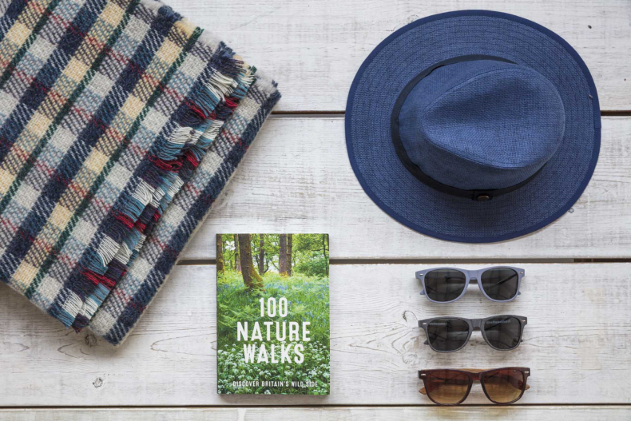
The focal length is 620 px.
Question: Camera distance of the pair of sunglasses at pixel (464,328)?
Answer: 804mm.

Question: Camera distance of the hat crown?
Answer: 731mm.

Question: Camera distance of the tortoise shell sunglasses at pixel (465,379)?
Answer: 801mm.

